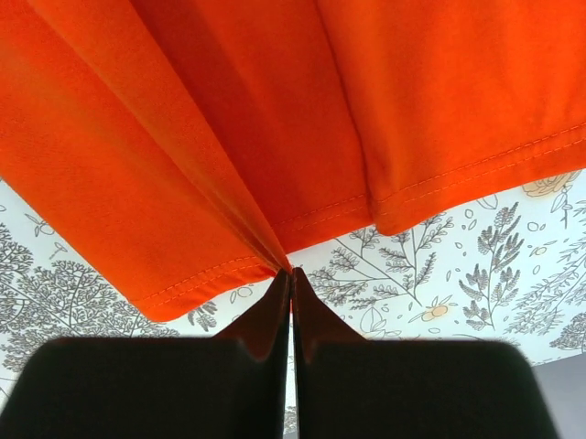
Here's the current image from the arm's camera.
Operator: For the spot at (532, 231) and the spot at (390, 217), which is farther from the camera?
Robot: spot at (532, 231)
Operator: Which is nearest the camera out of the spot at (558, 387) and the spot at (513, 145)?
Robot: spot at (513, 145)
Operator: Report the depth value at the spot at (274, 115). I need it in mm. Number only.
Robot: 135
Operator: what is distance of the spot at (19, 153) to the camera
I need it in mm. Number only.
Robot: 127
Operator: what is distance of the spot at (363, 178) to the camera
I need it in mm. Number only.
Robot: 156
